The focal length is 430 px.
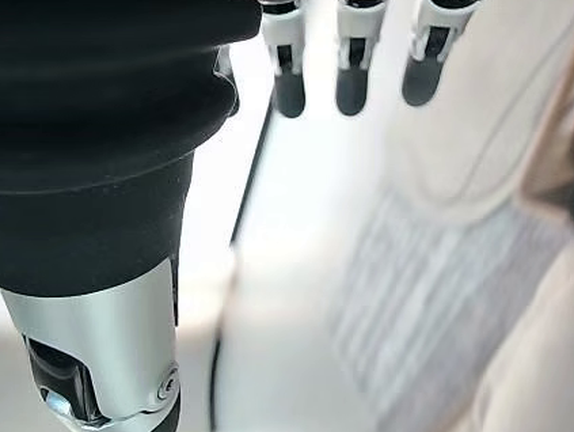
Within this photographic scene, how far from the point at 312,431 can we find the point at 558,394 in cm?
117.4

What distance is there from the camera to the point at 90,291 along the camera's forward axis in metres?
0.065

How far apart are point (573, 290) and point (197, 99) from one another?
0.481 metres

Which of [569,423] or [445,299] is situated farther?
[445,299]

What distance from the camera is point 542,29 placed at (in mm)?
735

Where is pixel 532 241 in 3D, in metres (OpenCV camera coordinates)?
(0.422, 0.043, 0.724)

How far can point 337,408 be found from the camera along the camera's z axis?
4.151ft

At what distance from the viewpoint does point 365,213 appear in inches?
46.99

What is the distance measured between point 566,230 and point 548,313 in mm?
307

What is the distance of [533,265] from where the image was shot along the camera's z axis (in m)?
0.718

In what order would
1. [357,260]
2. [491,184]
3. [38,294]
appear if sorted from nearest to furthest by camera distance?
[38,294]
[491,184]
[357,260]

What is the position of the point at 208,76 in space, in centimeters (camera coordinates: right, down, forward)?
(-1.2, -2.1, 6.5)

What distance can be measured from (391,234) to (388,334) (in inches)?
9.92

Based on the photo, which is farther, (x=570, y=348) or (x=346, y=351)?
(x=346, y=351)

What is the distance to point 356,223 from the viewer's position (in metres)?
1.237

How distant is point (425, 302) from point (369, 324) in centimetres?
23.1

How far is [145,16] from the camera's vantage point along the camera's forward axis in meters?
0.051

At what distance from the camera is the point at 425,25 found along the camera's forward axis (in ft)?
0.476

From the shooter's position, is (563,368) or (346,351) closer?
(563,368)

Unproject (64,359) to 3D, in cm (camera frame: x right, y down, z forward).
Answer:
(-3.8, 2.4, 7.3)

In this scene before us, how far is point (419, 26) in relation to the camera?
0.147m

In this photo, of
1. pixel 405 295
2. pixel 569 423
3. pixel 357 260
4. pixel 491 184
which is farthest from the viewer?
pixel 357 260

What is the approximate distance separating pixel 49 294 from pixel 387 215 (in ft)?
3.546
